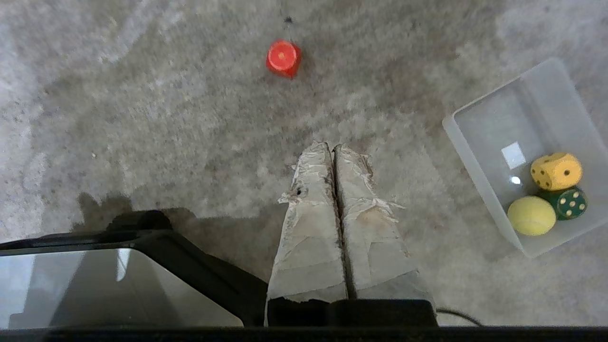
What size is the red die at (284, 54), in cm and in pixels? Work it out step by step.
Actual span ≈ 5.7 cm
Endpoints: (278, 75), (289, 41)
Span in the image = √((289 − 278)² + (75 − 41)²) = 36 px
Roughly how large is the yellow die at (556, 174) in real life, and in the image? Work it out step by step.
Actual span ≈ 6.1 cm
Endpoints: (551, 154), (561, 190)
Span in the image = √((561 − 551)² + (190 − 154)²) = 37 px
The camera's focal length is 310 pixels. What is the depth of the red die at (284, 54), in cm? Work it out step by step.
Distance from the camera = focal length × actual span ÷ span in the image = 310 × 5.7 ÷ 36 = 49.1 cm
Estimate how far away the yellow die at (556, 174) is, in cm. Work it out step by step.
Distance from the camera = focal length × actual span ÷ span in the image = 310 × 6.1 ÷ 37 = 51.1 cm
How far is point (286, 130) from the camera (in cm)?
57.2
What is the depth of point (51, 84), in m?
0.600
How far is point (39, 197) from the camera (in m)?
0.623
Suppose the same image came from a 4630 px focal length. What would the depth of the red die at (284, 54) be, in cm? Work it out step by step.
Distance from the camera = focal length × actual span ÷ span in the image = 4630 × 5.7 ÷ 36 = 733.1 cm
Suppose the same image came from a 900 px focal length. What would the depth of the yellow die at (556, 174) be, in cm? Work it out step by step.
Distance from the camera = focal length × actual span ÷ span in the image = 900 × 6.1 ÷ 37 = 148.4 cm
